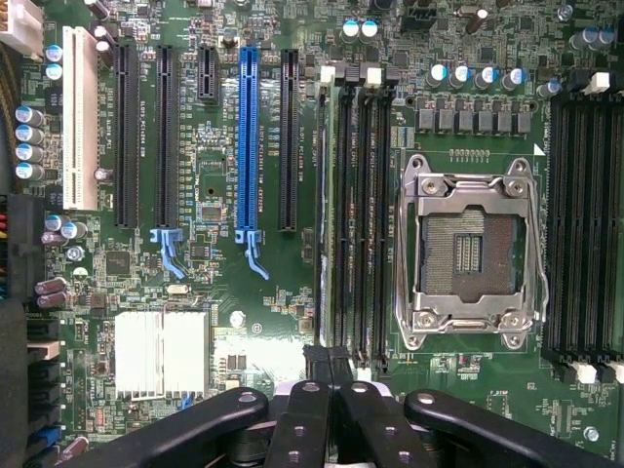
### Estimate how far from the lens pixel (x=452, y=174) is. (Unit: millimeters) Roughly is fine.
204 millimeters

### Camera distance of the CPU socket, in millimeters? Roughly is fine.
204 millimeters

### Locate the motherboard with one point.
(x=224, y=311)

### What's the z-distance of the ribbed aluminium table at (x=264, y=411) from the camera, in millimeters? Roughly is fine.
ribbed aluminium table not found

